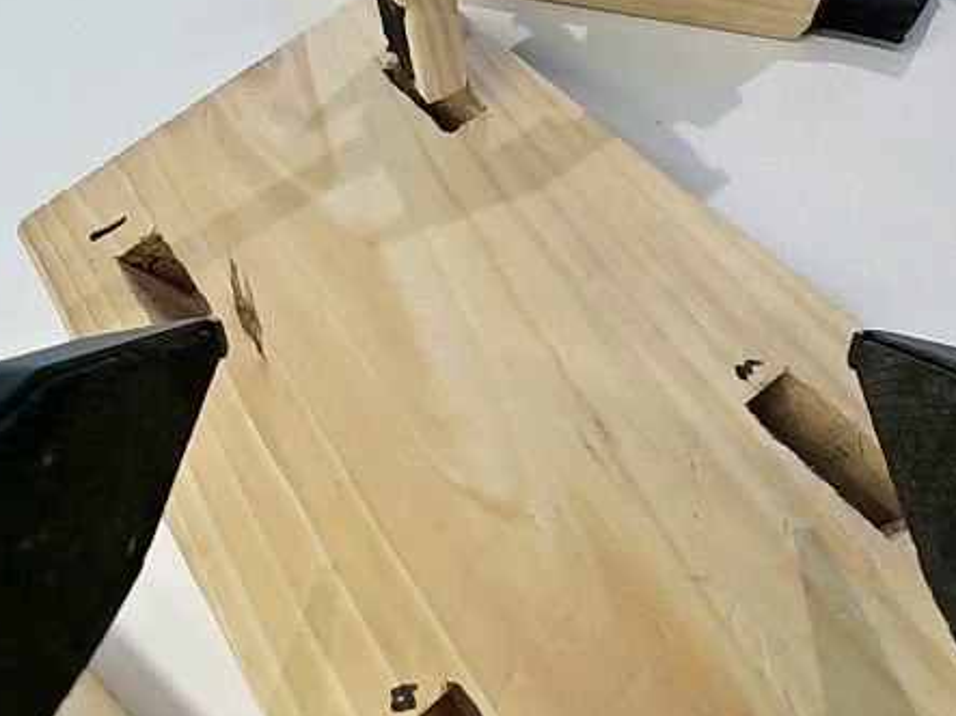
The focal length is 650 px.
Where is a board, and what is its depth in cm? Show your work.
Location: (501, 505)
Edge pixels: (217, 615), (830, 303)
Span in the image = √((830 − 217)² + (615 − 303)²) = 688 px
Real span ≈ 14.5 cm
Depth = focal length × real span ÷ span in the image = 650 × 14.5 ÷ 688 = 13.7 cm
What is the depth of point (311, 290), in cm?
16.4
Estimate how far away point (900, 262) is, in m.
0.173
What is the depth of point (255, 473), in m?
0.144
